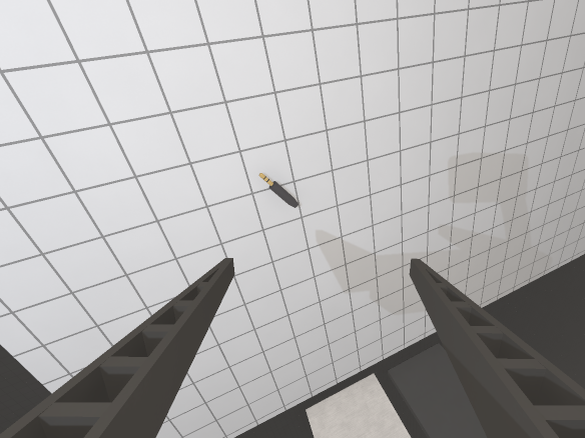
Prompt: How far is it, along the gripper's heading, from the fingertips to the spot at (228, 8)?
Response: 8.2cm

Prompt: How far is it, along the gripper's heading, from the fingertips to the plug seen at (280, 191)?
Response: 9.8cm

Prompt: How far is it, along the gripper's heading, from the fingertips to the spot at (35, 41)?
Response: 4.6cm

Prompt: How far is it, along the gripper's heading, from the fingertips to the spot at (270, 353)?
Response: 12.0cm

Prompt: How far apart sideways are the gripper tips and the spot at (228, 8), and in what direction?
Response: left 6.0cm

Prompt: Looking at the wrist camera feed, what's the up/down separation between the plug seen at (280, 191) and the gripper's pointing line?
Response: up 1.2cm

